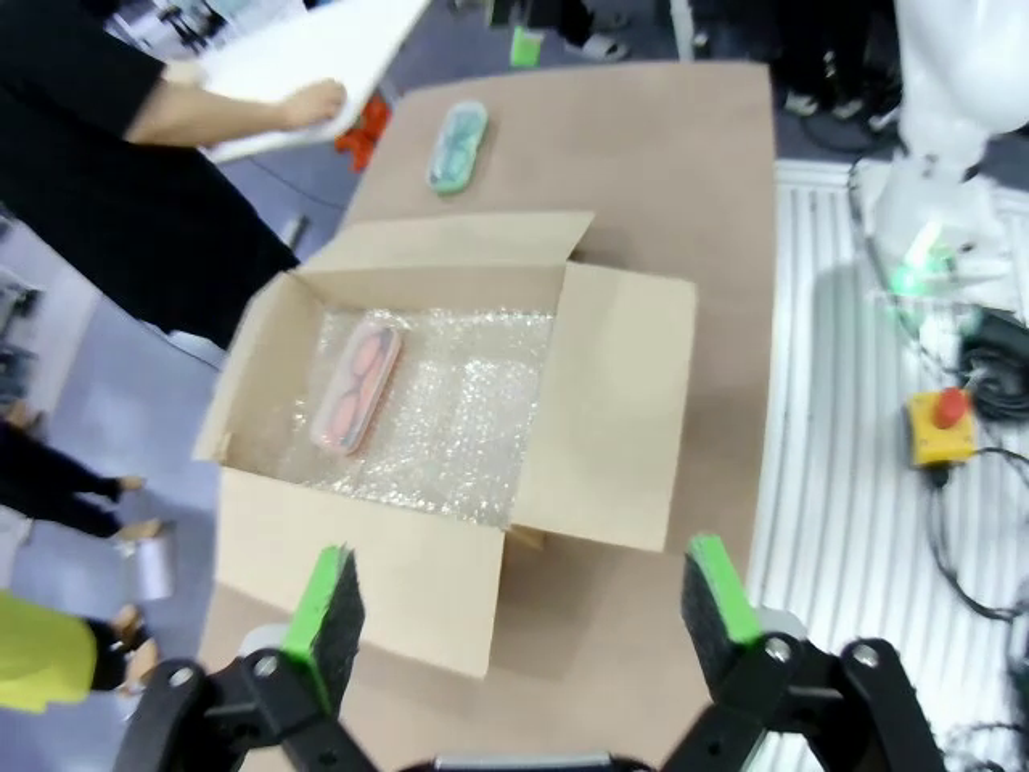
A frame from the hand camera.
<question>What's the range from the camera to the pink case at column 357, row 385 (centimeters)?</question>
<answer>Maybe 64.8cm.</answer>
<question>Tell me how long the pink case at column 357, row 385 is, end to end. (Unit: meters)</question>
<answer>Roughly 0.160m at its longest.</answer>
